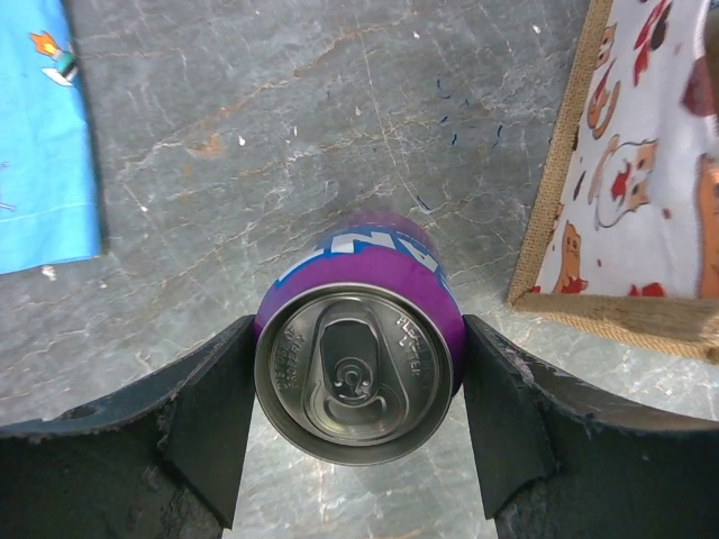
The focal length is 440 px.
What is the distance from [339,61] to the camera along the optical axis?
0.263 meters

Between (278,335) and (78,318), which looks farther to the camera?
(78,318)

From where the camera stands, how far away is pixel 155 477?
7.1 centimetres

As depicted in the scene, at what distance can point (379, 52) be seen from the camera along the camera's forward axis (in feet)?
0.861

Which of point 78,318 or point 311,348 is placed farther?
point 78,318

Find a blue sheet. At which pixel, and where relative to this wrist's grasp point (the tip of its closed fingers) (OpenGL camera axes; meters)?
(45, 135), offset (-0.186, 0.098, -0.105)

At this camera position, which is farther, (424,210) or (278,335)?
(424,210)

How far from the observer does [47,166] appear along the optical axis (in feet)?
0.836

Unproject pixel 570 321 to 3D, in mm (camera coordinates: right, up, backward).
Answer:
(94, -25, -202)

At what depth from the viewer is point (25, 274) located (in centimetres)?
26.6

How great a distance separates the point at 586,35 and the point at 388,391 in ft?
0.838

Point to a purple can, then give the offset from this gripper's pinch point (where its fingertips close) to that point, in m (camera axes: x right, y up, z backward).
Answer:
(356, 383), offset (0.000, -0.011, 0.034)

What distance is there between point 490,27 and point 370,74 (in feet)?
0.255

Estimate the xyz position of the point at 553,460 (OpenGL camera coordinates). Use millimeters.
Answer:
(32, -32, -73)

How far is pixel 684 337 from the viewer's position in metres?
0.116

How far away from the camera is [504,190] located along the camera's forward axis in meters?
0.263

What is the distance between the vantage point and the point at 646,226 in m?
0.151

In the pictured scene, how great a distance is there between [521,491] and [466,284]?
0.596 feet

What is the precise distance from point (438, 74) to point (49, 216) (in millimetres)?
244
